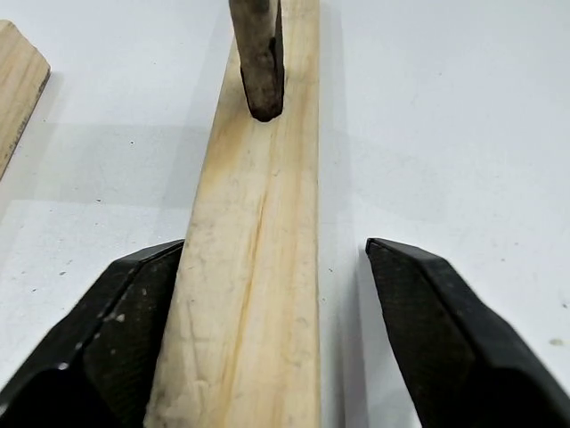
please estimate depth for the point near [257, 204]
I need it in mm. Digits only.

84

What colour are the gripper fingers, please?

Black

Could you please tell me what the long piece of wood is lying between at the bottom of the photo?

The two gripper fingers

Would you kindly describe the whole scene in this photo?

A long piece of pale wood lies on a smooth, lightly marked surface, with a darker, stick-like piece standing up from it near the top. Two gripper fingers reach in from the bottom, one on each side of the wood. Part of another wooden piece is visible at the left edge.

